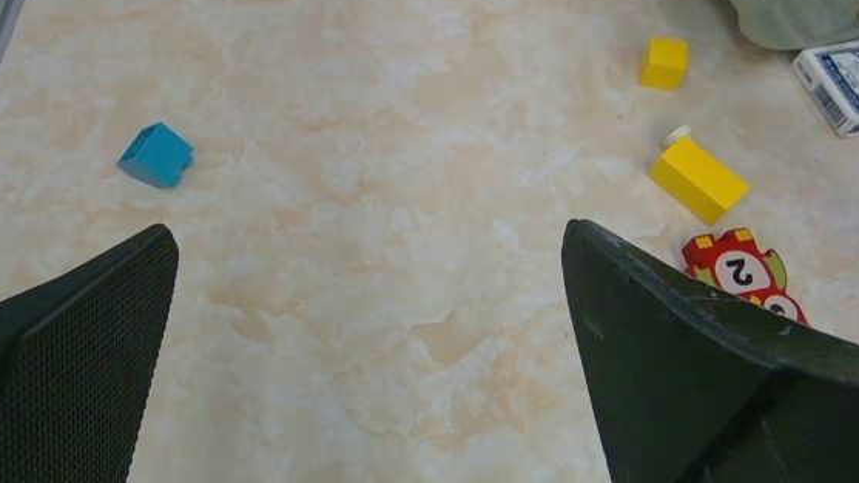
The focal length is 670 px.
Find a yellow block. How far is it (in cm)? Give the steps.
Pixel: (687, 172)
Opposite edges: (664, 151), (731, 207)
Size in pixels = sqrt((731 - 664)^2 + (207 - 151)^2) = 87 px
Physical size: about 5.1 cm
Distance = focal length * physical size / size in pixels = 670 * 5.1 / 87 = 39.3 cm
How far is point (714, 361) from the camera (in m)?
0.083
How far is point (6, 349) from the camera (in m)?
0.080
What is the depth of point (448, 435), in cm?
35.6
